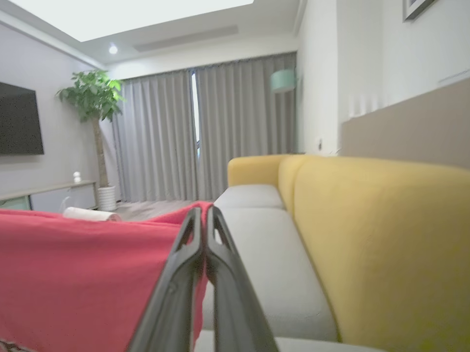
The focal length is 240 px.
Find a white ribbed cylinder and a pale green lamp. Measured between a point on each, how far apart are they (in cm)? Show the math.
White ribbed cylinder: pixel (107, 198), depth ≈ 340.8 cm
Pale green lamp: pixel (283, 77), depth ≈ 280.6 cm
Difference across the image ≈ 270.2 cm
Depth difference = 340.8 − 280.6 = 60.2 cm
Distance = √(difference across the image² + depth difference²) = √(270.2² + 60.2²) = 276.8 cm
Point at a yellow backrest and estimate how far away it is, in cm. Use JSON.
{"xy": [405, 224], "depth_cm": 45.0}
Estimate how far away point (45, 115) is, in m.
2.796
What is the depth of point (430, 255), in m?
0.440
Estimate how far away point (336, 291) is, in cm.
61.0
